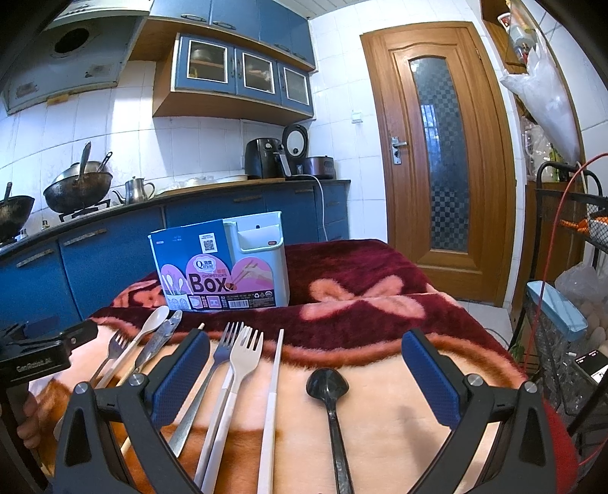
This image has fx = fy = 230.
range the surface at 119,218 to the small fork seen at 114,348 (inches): 20.6
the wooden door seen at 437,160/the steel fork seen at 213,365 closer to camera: steel fork
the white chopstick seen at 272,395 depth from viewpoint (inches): 5.7
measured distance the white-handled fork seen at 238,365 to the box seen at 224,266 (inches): 5.2
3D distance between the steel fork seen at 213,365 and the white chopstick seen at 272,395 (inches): 2.7
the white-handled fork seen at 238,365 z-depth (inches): 6.8
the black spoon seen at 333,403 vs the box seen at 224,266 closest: black spoon
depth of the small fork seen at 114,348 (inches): 7.7
